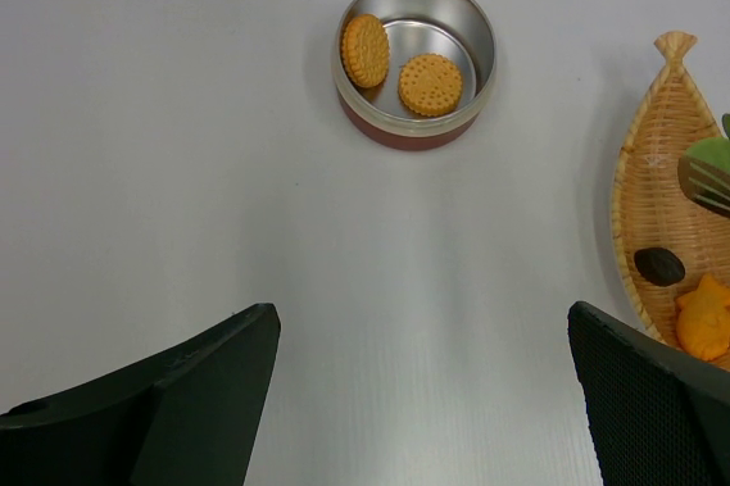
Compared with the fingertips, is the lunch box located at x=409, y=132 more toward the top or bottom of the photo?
top

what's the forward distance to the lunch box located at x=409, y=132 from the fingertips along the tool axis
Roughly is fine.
20 centimeters

